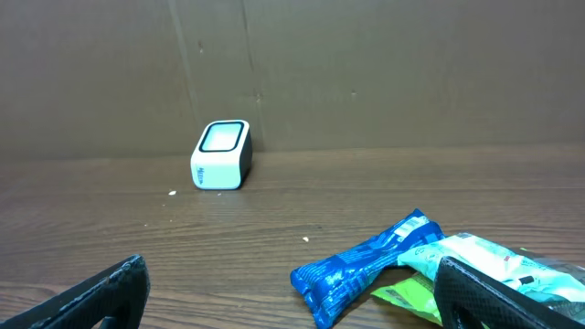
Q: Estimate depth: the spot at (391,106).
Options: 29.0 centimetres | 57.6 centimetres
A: 57.6 centimetres
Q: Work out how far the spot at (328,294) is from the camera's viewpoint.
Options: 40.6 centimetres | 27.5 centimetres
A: 27.5 centimetres
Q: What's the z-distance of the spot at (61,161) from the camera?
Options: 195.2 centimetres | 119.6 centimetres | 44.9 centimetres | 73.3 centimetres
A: 73.3 centimetres
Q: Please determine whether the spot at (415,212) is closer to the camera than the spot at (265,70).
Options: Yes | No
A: Yes
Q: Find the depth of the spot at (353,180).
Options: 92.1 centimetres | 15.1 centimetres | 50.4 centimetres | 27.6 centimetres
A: 50.4 centimetres
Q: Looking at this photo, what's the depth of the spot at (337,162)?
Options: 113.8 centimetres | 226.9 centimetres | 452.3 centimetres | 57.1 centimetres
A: 57.1 centimetres
